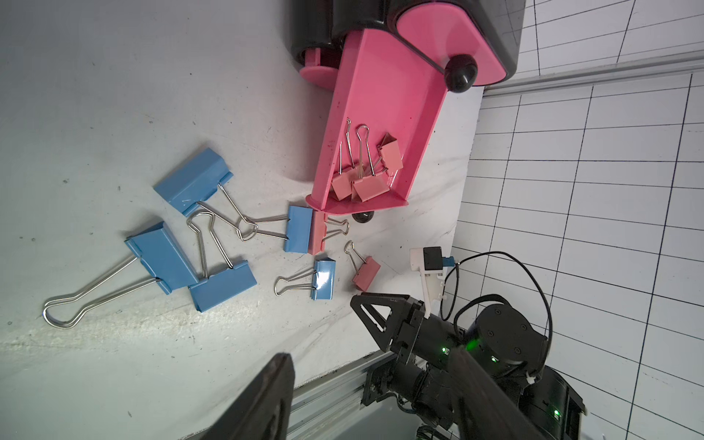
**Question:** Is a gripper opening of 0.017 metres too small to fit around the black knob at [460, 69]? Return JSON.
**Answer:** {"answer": true}

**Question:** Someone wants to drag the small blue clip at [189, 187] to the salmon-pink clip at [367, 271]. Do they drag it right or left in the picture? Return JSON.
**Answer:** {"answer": "right"}

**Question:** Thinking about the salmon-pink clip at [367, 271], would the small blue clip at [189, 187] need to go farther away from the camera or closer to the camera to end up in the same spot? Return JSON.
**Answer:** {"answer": "farther"}

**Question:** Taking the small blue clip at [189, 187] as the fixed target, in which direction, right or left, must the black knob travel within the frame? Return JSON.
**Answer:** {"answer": "left"}

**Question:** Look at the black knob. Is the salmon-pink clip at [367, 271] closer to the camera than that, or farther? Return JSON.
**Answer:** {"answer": "farther"}

